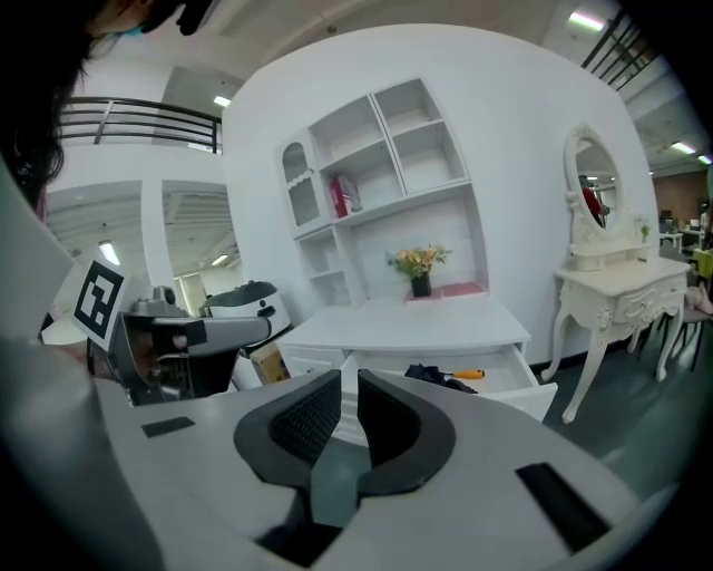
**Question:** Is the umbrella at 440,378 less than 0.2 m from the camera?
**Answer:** Nope.

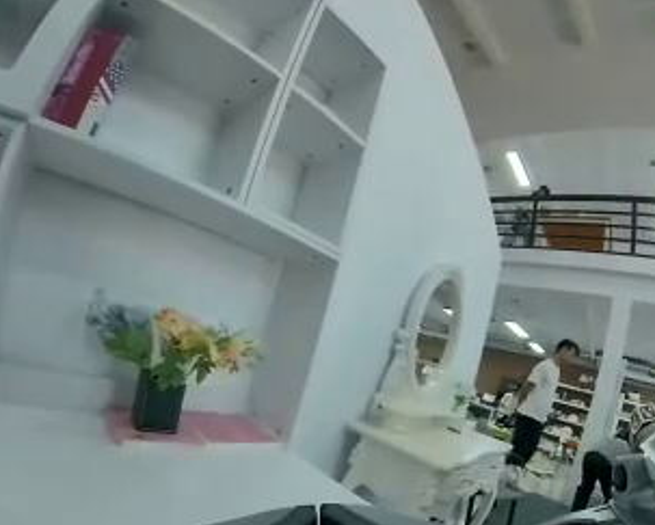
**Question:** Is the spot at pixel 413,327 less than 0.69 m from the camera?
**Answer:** Nope.

